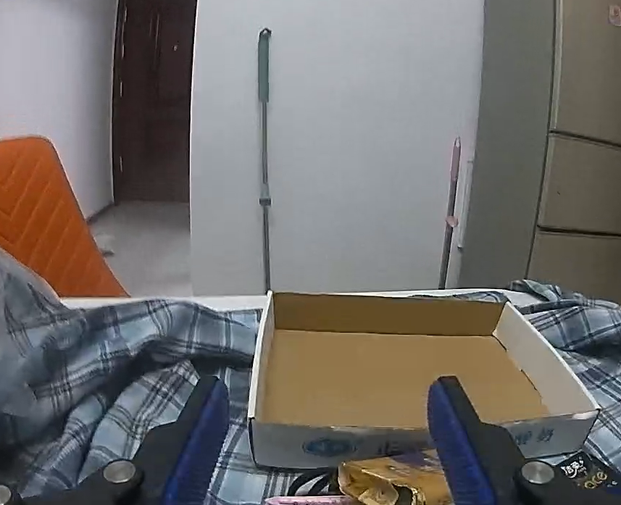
For this photo, is the empty cardboard box at (392, 376) or the mop at (264, 157) closer to the camera?
Answer: empty cardboard box
in the picture how much farther away the fridge at (581, 99) is than the point at (428, 345)
Use centimeters. Digits only.
Answer: 51.3
Farther one, the gold packet at (400, 487) or the orange chair at (17, 215)?
Answer: orange chair
Quick check: how far is the orange chair at (17, 215) from the fridge at (581, 99), in centimeters? Digits only.
Answer: 130.7
Identify the one closer to the camera: the point at (101, 392) or the point at (269, 263).
Answer: point at (101, 392)
